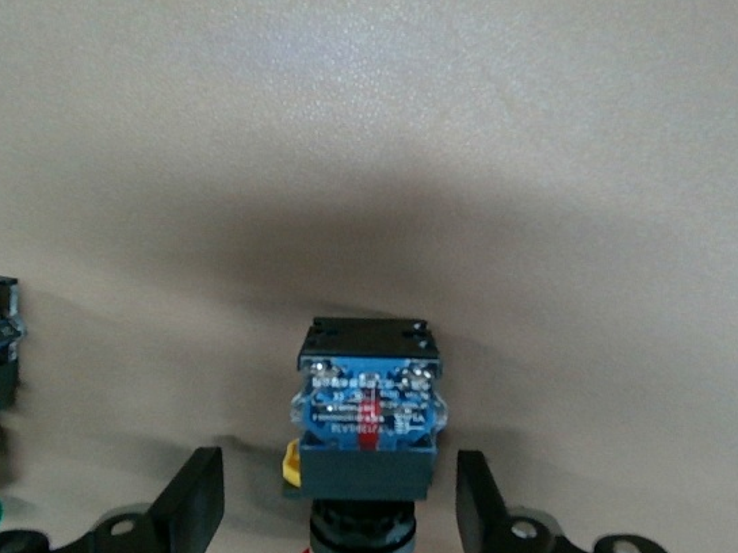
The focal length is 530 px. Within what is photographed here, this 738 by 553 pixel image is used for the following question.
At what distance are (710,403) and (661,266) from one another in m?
0.046

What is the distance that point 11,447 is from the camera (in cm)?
16.2

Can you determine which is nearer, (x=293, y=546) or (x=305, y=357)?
(x=305, y=357)

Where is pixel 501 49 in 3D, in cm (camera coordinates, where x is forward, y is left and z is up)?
(13.1, -3.3, 5.7)

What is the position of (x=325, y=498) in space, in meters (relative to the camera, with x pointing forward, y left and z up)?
(0.129, 0.011, -0.055)

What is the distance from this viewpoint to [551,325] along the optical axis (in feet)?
0.482

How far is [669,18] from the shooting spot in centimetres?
12.8

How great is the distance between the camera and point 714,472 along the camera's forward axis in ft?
0.510

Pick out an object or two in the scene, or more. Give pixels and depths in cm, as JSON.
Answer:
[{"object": "red button", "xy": [364, 470], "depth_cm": 12.7}]

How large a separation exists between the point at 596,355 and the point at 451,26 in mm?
98

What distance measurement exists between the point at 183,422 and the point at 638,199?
0.144 meters

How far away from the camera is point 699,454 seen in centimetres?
15.4

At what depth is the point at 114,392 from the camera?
0.512 ft

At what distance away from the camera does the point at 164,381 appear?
0.508ft

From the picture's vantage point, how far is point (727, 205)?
0.451ft

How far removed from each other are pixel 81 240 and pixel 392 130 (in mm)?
90

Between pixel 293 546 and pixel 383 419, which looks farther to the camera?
pixel 293 546
